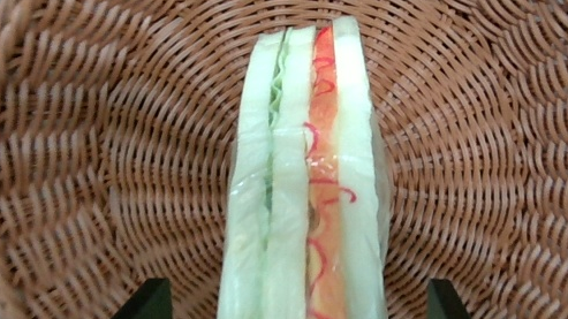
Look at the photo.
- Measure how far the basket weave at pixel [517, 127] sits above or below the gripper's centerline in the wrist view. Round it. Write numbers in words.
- up by five centimetres
